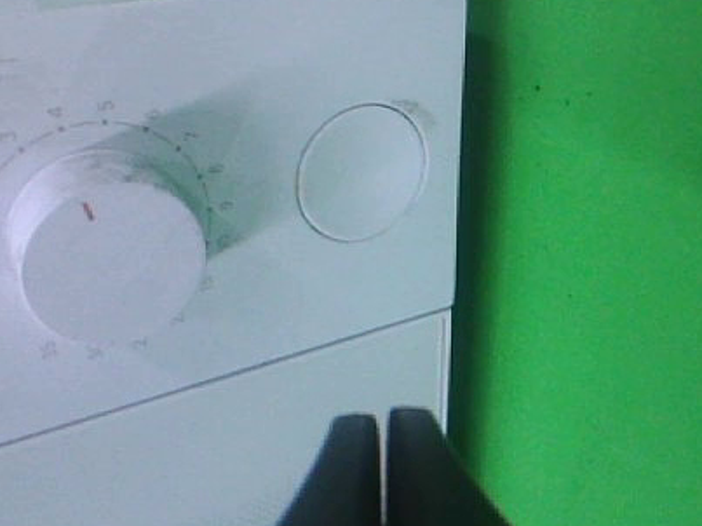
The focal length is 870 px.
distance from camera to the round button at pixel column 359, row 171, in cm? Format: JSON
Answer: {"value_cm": 20.5}
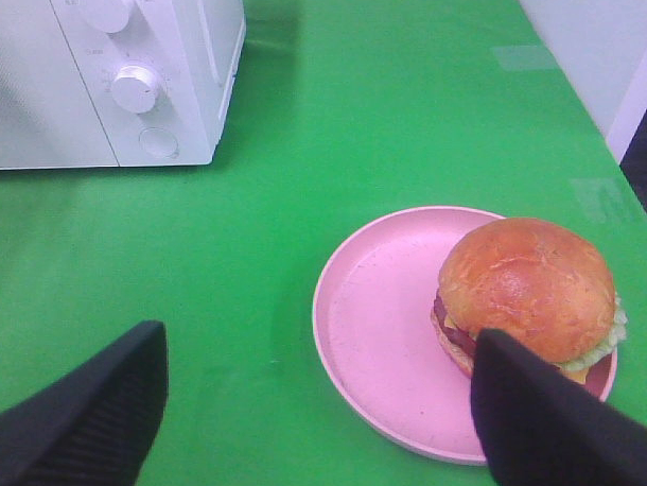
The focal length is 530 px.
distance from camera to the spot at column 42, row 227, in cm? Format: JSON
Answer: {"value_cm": 49.0}
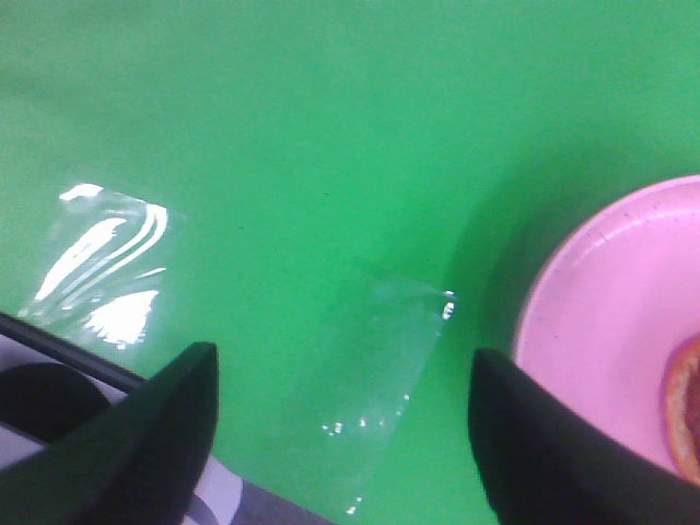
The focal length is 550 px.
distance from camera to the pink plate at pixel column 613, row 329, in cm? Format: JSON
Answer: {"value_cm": 28.0}
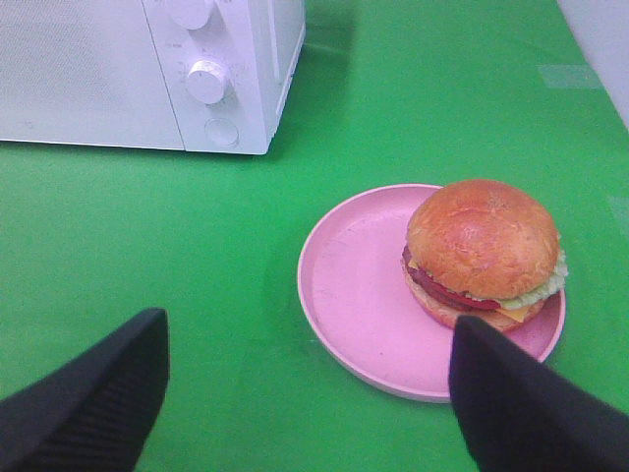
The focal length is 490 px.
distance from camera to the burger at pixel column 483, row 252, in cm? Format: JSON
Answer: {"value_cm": 32.0}
